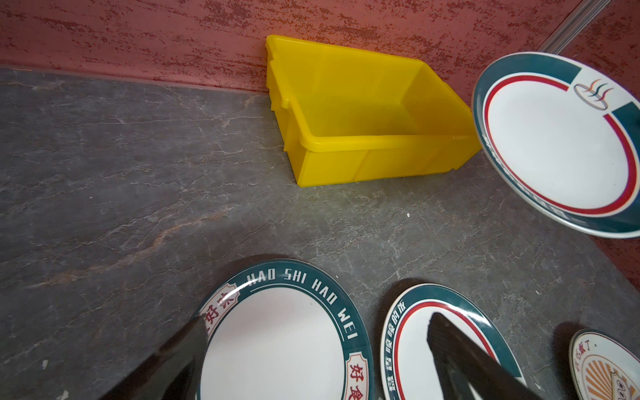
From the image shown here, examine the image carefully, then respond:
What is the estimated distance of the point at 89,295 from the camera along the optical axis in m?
0.208

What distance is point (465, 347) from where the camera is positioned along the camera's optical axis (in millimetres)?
74

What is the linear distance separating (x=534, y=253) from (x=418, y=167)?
259 mm

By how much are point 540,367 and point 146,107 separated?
0.655 metres

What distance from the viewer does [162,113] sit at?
35.0 centimetres

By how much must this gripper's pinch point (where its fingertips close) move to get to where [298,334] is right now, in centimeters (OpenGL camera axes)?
(-2.0, -8.2, -13.8)

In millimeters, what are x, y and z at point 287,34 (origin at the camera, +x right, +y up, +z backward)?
(-55, 275, -404)

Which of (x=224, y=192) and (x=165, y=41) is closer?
(x=224, y=192)

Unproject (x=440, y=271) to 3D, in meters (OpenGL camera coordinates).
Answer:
(0.181, -0.101, -0.332)

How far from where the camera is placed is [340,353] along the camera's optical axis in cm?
23.3

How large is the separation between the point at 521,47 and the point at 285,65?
2.000 feet

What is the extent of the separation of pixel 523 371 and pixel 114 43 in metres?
0.730

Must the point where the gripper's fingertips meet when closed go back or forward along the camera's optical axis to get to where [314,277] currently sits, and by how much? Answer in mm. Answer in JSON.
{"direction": "forward", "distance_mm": 165}

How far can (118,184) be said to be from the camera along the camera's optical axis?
0.890 feet

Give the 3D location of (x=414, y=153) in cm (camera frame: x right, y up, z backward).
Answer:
(15.5, 6.7, -36.0)

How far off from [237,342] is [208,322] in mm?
33

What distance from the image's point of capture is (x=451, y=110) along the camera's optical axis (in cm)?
44.4

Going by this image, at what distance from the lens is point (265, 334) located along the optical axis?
0.225m

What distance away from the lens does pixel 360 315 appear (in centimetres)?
26.6

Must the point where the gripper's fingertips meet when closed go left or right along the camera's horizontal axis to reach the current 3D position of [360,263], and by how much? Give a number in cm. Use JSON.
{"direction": "right", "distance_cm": 5.7}

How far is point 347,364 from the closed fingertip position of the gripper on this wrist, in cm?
17.3

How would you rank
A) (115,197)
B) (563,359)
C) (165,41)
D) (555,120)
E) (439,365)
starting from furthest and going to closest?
(165,41) → (563,359) → (115,197) → (555,120) → (439,365)

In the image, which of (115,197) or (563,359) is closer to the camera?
(115,197)

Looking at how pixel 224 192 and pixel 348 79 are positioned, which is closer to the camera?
pixel 224 192

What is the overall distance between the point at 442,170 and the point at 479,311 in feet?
0.818

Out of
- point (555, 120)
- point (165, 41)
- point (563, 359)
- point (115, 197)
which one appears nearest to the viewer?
point (555, 120)

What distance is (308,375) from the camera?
0.712 ft
